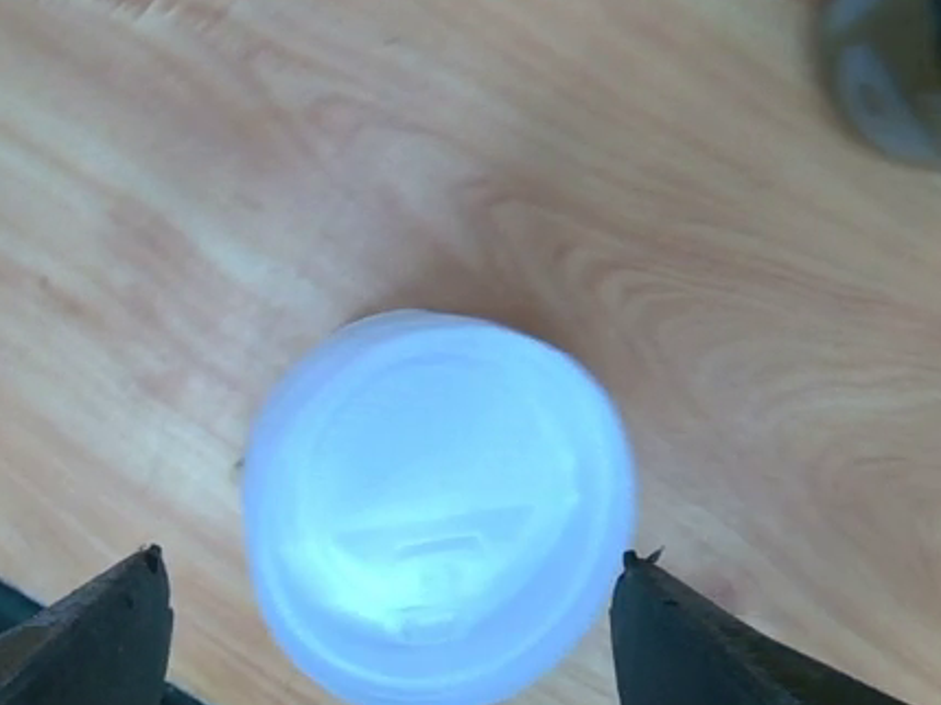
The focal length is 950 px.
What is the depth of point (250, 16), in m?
0.238
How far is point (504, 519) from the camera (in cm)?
22.7
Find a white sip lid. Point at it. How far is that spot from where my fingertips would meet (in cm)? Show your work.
Where the fingertips would meet: pixel (389, 577), depth ≈ 14.9 cm
White sip lid: pixel (440, 502), depth ≈ 22.3 cm
Ahead = object depth − fingertip depth = 22.3 − 14.9 = 7.4 cm
Right of the fingertips ≈ 1.2 cm
Down from the fingertips ≈ -0.9 cm
Distance = √(ahead² + right² + down²) = √(7.4² + 1.2² + (-0.9)²) = 7.6 cm
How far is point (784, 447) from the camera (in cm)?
25.7
